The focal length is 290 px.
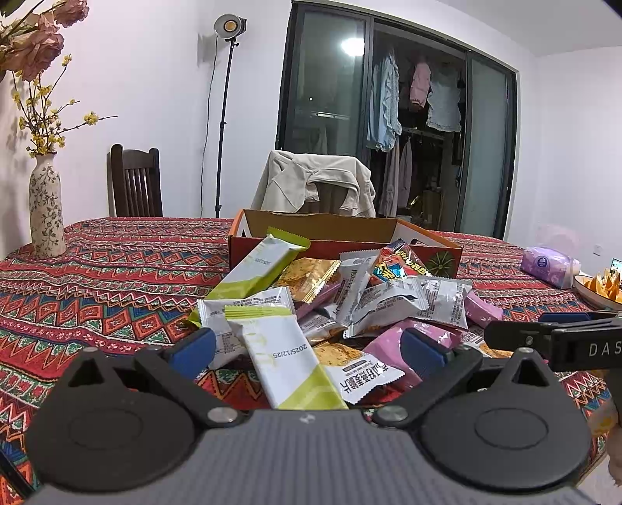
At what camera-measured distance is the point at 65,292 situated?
0.912ft

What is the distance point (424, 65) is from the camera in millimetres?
2330

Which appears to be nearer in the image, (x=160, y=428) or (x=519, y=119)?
(x=160, y=428)

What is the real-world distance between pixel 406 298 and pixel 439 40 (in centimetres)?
290.1

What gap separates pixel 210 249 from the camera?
516mm

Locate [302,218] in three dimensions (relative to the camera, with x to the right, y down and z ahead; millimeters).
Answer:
(-11, -77, 564)

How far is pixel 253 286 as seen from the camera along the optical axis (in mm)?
270

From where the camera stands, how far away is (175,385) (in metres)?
0.069

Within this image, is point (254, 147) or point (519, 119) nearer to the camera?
point (254, 147)

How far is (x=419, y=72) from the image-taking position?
2350mm

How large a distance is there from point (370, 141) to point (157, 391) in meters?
2.952

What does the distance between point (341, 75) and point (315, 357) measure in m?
2.353

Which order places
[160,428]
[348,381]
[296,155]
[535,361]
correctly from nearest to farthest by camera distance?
[160,428], [535,361], [348,381], [296,155]

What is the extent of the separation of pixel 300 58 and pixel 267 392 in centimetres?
235.8

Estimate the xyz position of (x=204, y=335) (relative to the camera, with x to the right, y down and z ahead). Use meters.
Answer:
(-0.046, 0.034, 0.121)

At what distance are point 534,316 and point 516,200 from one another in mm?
2746

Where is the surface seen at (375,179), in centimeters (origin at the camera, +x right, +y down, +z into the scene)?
(83.3, -97.0, 342.8)

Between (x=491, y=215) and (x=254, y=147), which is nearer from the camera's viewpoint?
(x=254, y=147)

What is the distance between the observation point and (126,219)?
70.8 cm

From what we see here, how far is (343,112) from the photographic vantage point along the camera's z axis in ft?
6.818

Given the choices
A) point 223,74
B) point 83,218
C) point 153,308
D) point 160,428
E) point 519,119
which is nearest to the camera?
point 160,428

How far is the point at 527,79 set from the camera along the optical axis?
1.928 meters

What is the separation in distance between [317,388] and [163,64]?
4.867 feet
